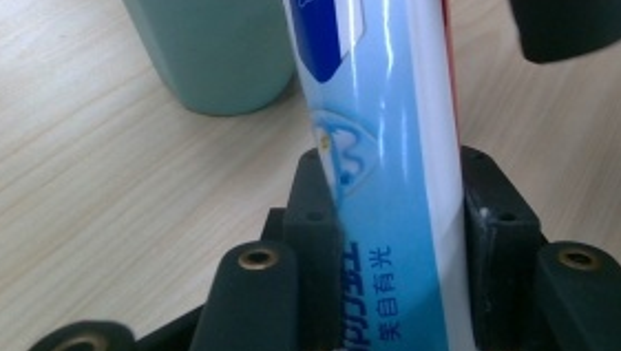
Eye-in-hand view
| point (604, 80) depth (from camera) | 27.2 cm |
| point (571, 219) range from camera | 22.1 cm |
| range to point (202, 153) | 23.1 cm |
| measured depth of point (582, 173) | 23.5 cm |
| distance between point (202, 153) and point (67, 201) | 6.0 cm |
